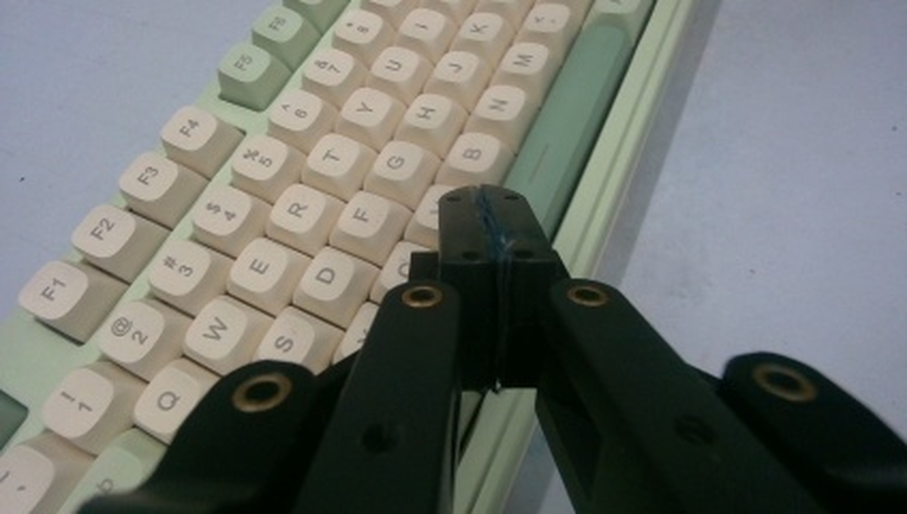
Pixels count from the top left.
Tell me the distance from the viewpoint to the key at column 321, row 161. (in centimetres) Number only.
13.3
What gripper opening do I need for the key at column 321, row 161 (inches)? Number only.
0.7
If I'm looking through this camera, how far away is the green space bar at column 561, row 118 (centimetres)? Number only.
13.0
